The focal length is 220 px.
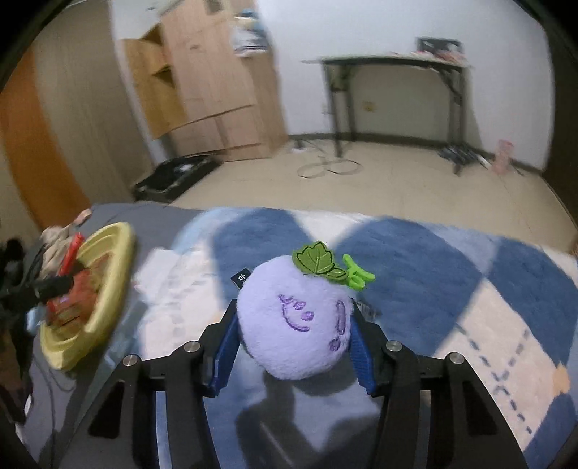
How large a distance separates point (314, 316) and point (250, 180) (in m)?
1.467

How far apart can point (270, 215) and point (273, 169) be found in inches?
50.74

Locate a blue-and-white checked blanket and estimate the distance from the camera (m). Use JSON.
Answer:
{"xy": [452, 288], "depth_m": 0.179}

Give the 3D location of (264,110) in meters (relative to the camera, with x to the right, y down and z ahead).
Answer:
(-0.205, -1.018, 1.451)

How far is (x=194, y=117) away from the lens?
1.533 metres

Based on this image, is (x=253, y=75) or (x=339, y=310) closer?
(x=339, y=310)

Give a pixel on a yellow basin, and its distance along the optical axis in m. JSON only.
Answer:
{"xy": [108, 306], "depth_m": 0.234}

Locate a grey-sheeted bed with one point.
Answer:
(39,415)

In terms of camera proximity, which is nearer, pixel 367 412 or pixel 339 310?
pixel 339 310

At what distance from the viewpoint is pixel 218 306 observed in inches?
9.09

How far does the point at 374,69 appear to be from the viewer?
1128mm

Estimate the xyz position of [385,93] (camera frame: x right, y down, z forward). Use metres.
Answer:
(0.662, -1.094, 1.231)

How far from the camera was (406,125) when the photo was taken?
1329mm

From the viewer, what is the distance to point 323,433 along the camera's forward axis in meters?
0.130

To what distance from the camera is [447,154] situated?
120.4 centimetres

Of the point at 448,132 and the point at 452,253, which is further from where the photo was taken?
the point at 448,132

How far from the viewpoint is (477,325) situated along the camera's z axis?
0.472 ft

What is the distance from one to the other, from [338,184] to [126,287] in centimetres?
113.7

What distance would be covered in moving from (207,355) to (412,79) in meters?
1.761

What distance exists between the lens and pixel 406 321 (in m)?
0.176
